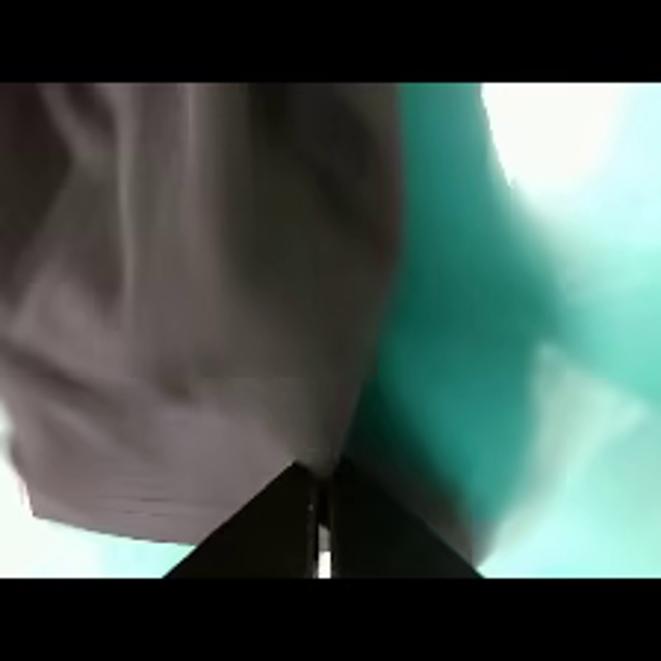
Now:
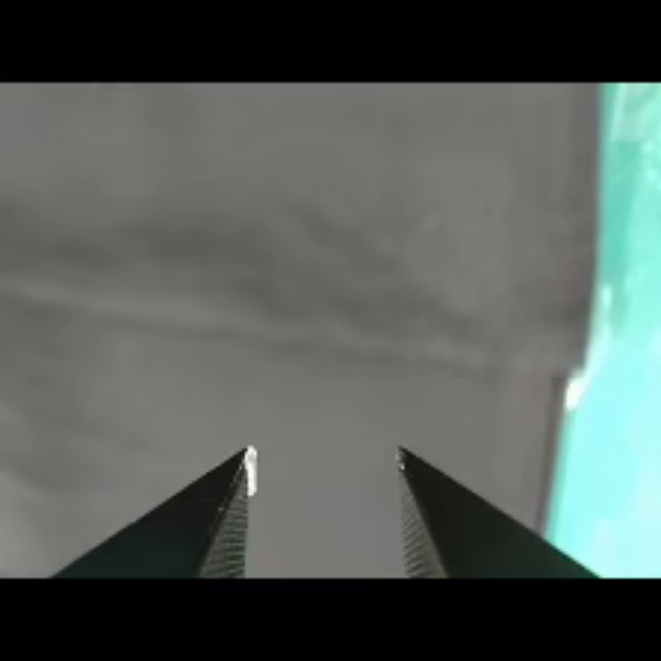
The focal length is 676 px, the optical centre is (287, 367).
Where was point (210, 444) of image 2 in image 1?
out of view
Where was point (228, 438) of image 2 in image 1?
out of view
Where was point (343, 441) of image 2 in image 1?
out of view
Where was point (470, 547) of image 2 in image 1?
on the gripper
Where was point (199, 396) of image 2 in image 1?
out of view
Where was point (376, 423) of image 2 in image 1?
out of view
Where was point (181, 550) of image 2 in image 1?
on the gripper
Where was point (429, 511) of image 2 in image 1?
on the gripper
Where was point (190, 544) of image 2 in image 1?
on the gripper
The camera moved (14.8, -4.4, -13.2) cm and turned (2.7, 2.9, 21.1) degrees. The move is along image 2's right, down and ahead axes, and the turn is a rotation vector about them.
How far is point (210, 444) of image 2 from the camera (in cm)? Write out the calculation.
Same point in image 1: out of view, so can't triangulate
Depth by eye: about 33.1 cm
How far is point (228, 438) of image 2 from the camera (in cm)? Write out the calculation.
Same point in image 1: out of view, so can't triangulate
Depth by eye: about 32.6 cm
